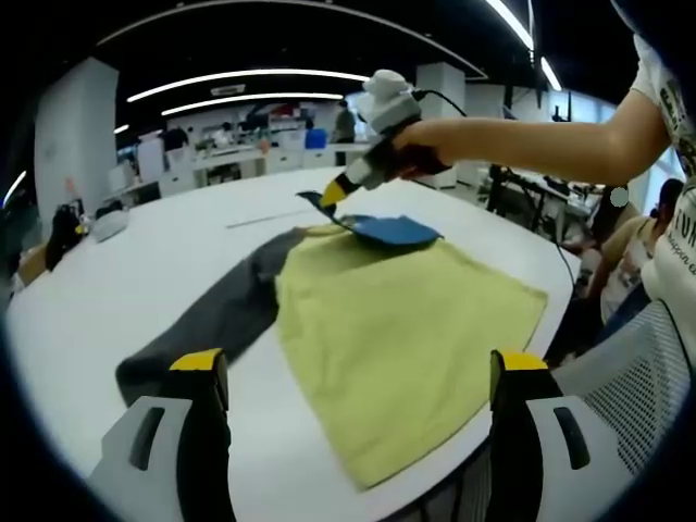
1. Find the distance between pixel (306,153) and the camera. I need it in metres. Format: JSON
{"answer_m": 2.40}
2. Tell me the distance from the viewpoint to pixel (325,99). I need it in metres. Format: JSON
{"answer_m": 4.99}
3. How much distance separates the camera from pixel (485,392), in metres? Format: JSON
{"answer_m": 0.17}
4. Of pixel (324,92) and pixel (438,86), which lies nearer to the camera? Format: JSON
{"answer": "pixel (438,86)"}
